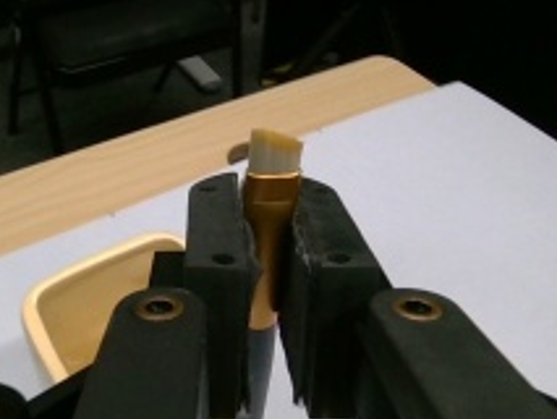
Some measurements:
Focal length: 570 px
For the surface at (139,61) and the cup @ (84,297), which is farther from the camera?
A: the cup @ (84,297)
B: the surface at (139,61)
B
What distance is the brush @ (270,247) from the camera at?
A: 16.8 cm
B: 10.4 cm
B
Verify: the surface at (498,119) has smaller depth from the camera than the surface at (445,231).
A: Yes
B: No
B
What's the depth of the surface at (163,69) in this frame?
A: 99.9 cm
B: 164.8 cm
B
